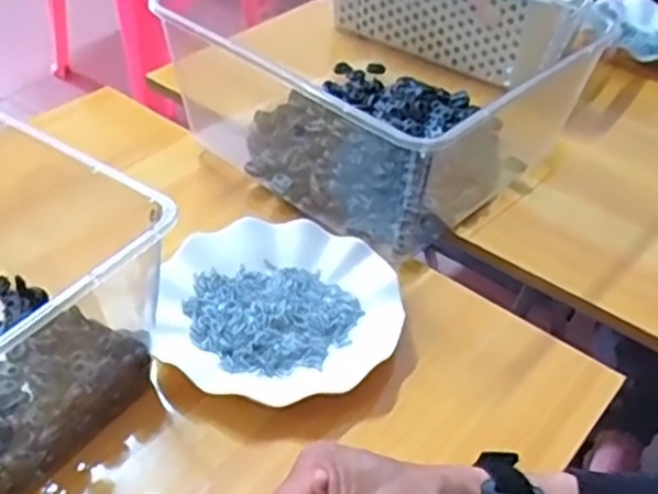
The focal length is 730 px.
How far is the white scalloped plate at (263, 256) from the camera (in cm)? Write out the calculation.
Opposite edges: (155, 311), (405, 312)
Physical size ≈ 18.9 cm
Size in pixels = √((405 − 155)² + (312 − 311)²) = 250 px
Distance from the camera = focal length × physical size ÷ size in pixels = 730 × 18.9 ÷ 250 = 55.2 cm
